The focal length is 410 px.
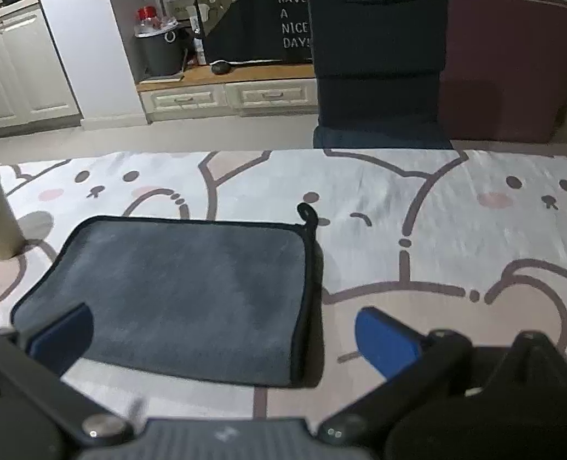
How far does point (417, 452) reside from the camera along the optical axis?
5.1 centimetres

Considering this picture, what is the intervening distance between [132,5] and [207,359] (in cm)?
217.1

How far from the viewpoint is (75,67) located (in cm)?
194.7

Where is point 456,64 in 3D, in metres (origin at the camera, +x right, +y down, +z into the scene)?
(0.781, -0.707, 1.575)

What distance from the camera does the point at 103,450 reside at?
0.048 m

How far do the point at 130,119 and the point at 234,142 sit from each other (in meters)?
0.710

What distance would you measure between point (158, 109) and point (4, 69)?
109.7 centimetres

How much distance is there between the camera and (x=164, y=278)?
401mm

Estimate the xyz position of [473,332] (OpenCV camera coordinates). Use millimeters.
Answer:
(176, 94, 337)

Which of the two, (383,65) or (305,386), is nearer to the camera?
(305,386)

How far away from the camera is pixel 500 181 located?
1.561ft

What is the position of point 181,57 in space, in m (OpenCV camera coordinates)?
(-0.540, -0.947, 2.031)

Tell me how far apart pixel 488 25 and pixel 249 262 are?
163.1 cm

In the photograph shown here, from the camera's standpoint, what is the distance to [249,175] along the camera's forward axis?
0.525m

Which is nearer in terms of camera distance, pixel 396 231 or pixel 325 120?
pixel 396 231

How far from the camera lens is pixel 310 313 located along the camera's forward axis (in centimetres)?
36.2

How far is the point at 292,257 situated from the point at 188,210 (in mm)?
156

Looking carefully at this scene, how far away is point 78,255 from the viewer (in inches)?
16.97

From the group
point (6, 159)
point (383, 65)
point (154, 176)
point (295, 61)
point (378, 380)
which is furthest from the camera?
point (6, 159)

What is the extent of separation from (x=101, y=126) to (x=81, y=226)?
2.066 m

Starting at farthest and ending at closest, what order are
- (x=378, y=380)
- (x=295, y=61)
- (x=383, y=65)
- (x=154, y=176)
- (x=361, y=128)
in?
(x=295, y=61), (x=361, y=128), (x=383, y=65), (x=154, y=176), (x=378, y=380)

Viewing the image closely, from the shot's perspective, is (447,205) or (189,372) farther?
(447,205)

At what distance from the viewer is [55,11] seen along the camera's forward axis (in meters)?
1.694
